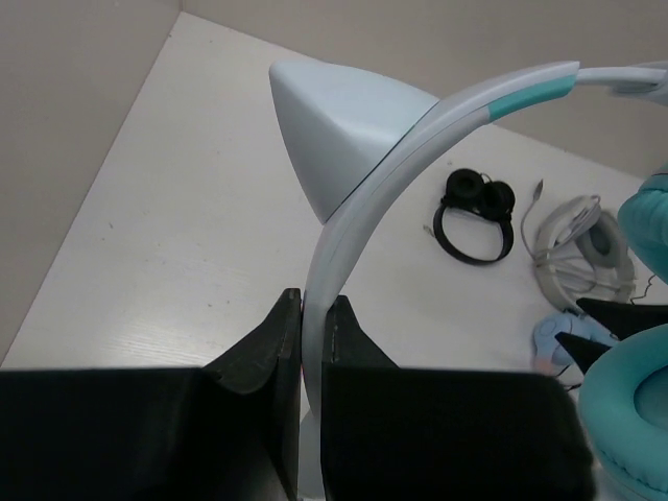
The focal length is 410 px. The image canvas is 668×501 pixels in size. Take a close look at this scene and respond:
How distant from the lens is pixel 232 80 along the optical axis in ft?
2.409

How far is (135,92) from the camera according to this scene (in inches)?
26.03

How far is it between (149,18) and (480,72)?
1.904 ft

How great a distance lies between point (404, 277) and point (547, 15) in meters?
0.474

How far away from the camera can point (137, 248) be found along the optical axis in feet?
1.903

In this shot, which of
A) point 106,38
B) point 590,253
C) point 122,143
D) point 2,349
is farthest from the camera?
point 590,253

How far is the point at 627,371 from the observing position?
16.6cm

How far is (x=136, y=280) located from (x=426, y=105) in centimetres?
54.1

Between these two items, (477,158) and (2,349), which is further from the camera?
(477,158)

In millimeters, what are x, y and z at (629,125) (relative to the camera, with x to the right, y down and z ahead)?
(595, -258, 815)

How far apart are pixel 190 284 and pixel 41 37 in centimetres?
32.7

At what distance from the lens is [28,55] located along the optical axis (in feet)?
1.296

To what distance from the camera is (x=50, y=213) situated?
50.7 centimetres

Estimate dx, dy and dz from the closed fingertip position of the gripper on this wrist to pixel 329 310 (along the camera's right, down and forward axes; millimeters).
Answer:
(5, 0, -30)

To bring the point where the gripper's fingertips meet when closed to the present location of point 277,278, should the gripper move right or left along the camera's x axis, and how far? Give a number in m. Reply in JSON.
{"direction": "left", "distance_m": 0.080}

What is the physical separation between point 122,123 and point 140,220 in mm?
173

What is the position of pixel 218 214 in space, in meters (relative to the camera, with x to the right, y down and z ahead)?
(-0.178, -0.062, 0.634)

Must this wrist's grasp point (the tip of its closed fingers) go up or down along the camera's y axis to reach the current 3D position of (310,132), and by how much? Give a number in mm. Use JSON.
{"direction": "up", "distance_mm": 54}

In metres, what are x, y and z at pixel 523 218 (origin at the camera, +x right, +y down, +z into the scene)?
(0.372, -0.070, 0.803)

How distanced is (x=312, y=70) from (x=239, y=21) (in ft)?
2.481

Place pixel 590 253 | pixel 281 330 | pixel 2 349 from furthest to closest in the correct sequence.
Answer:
pixel 590 253 → pixel 2 349 → pixel 281 330

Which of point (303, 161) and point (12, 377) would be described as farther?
point (303, 161)

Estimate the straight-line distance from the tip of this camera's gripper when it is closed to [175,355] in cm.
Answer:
46.1

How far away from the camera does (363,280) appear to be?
0.661 metres

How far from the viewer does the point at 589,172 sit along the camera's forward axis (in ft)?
2.982

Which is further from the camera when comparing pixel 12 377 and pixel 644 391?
pixel 644 391

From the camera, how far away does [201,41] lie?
0.748 metres
